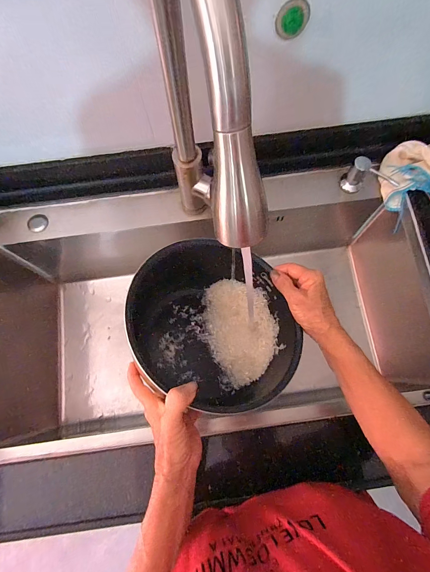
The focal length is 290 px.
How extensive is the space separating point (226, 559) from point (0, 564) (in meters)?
1.442

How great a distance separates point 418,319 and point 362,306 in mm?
159

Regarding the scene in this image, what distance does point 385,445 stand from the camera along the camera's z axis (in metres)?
0.316

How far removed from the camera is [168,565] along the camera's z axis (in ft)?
0.856

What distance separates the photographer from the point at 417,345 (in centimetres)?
50.9

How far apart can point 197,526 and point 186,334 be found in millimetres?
249

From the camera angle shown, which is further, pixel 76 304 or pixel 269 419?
pixel 76 304

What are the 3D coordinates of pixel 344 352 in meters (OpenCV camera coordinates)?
(0.165, 0.087, 0.351)

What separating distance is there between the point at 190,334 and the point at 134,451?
211mm

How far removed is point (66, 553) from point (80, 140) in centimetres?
144.9

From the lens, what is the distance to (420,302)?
500 mm

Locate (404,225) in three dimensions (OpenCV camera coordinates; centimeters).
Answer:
(35.0, -10.6, 53.3)

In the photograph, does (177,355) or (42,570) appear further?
(42,570)

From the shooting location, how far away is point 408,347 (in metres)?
0.531

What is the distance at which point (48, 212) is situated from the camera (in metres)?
0.583

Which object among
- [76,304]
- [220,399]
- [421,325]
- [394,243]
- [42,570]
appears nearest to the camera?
[220,399]

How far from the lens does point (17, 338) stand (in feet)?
1.844

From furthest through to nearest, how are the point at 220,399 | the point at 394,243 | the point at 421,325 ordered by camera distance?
the point at 394,243
the point at 421,325
the point at 220,399

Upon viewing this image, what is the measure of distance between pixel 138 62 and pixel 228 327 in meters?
0.385

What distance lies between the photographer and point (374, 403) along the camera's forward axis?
32.9cm

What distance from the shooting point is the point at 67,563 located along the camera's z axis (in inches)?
40.53

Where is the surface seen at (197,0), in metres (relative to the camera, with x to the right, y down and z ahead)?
(-0.009, -0.154, 0.177)

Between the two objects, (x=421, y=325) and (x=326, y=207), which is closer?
(x=421, y=325)
